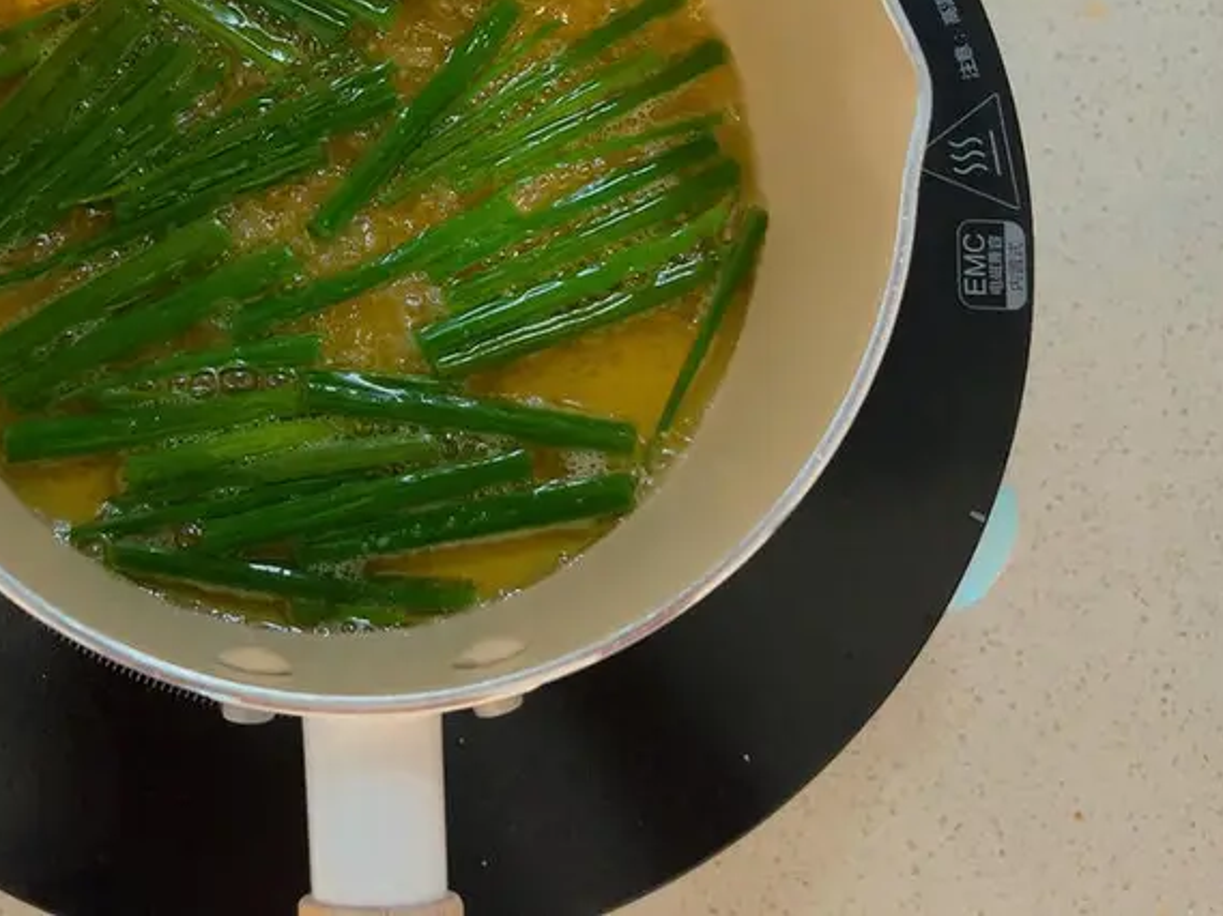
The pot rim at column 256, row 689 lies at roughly thirty-four centimetres from the camera.
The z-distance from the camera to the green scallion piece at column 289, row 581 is forty-one centimetres.
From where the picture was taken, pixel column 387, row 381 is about forty-three centimetres away.
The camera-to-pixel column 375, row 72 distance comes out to forty-four centimetres.
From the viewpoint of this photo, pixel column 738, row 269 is forty-three centimetres away.
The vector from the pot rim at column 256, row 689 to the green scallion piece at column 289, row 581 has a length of seven centimetres.
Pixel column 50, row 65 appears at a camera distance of forty-four centimetres.
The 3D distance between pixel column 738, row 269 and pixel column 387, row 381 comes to seven centimetres.
